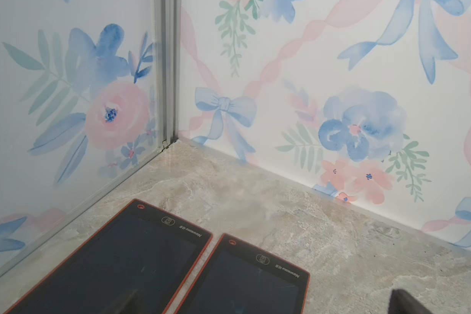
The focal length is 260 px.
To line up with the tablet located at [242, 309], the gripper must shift left.
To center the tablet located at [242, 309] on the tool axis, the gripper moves 1.2 in to the left and 8.5 in down.
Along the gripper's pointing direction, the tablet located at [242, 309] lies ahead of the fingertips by 5.6 in.
